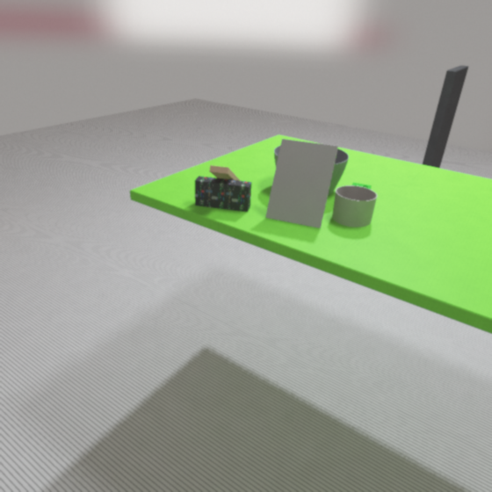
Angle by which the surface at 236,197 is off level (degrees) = 90
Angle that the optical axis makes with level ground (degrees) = 30
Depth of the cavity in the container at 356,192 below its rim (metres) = 0.064
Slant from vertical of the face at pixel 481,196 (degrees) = 90
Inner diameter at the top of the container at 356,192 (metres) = 0.094
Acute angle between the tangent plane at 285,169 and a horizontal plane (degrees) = 61
